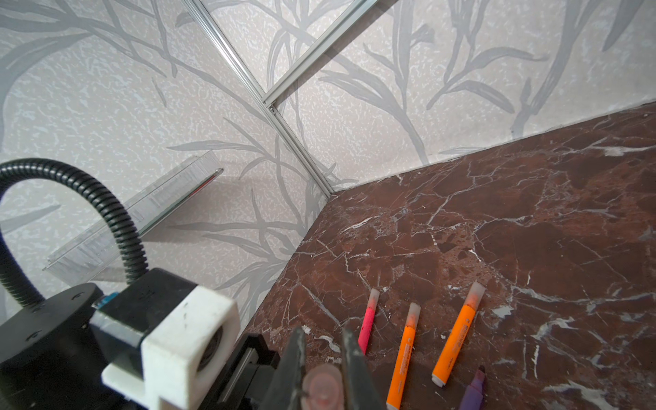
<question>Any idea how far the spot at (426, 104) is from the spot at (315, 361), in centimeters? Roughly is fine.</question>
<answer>~63 cm</answer>
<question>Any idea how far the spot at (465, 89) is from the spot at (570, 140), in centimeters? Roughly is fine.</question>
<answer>~21 cm</answer>
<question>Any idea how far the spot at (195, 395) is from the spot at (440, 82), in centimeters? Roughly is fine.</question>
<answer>~64 cm</answer>
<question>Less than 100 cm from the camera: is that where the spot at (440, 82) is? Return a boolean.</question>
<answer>True</answer>
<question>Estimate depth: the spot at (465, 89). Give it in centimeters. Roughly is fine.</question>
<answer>The spot at (465, 89) sits about 51 cm away.</answer>
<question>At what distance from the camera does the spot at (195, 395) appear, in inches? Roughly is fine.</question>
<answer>Close to 3 in.</answer>
